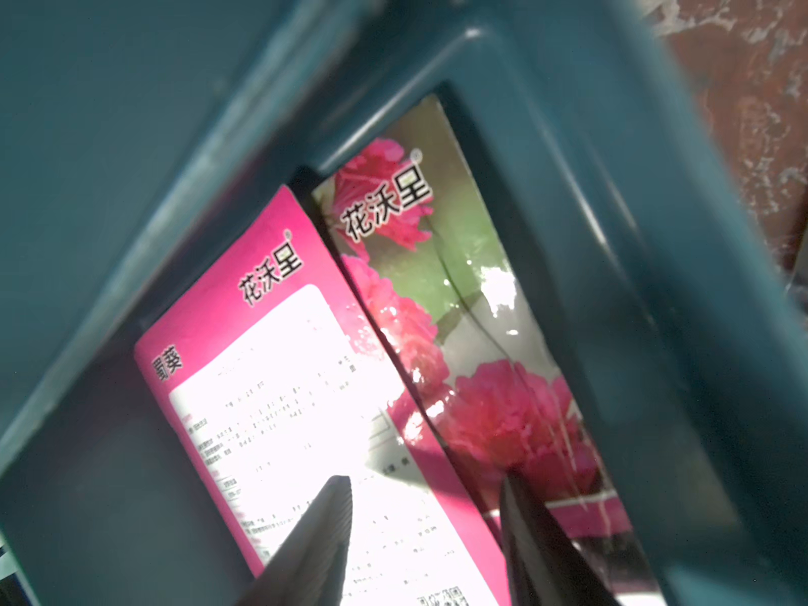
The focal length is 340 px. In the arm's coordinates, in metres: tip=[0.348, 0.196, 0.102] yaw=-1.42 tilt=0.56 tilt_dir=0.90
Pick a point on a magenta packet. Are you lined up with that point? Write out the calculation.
Magenta packet: at (262, 366)
Where the gripper would land: (433, 481)
Error right in the picture ~ -0.060 m
Error up in the picture ~ 0.027 m
Picture right, in the arm's axes = (cos(yaw), sin(yaw)) = (cos(-1.42), sin(-1.42)) = (0.150, -0.989)
Picture up, in the arm's axes = (-sin(yaw), cos(yaw)) = (0.989, 0.150)
Move = error right * picture right + error up * picture up = -0.060 * (0.150, -0.989) + 0.027 * (0.989, 0.150) = (0.018, 0.063) m
Target = tip + move = (0.348, 0.196) + (0.018, 0.063) = (0.366, 0.259) m
Length of the move = sqrt(0.018**2 + 0.063**2) = 0.066 m
Lined up (within 0.02 m)? 0.066 >= 0.02, so no
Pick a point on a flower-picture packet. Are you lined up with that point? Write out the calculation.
Flower-picture packet: at (446, 324)
Where the gripper would land: (433, 481)
Error right in the picture ~ 0.004 m
Error up in the picture ~ 0.044 m
Picture right, in the arm's axes = (cos(yaw), sin(yaw)) = (cos(-1.42), sin(-1.42)) = (0.150, -0.989)
Picture up, in the arm's axes = (-sin(yaw), cos(yaw)) = (0.989, 0.150)
Move = error right * picture right + error up * picture up = 0.004 * (0.150, -0.989) + 0.044 * (0.989, 0.150) = (0.044, 0.003) m
Target = tip + move = (0.348, 0.196) + (0.044, 0.003) = (0.392, 0.199) m
Length of the move = sqrt(0.044**2 + 0.003**2) = 0.044 m
Lined up (within 0.02 m)? 0.044 >= 0.02, so no
